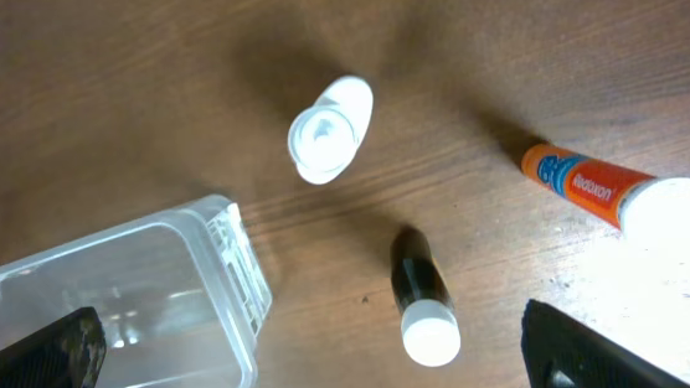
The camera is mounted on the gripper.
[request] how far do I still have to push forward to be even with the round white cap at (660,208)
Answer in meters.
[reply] 0.067 meters
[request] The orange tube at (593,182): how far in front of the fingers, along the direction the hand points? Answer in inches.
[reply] 4.2 inches
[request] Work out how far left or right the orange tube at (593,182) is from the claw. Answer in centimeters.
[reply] Right 14.4 centimeters
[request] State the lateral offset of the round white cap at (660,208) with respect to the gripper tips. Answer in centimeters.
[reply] Right 14.2 centimeters
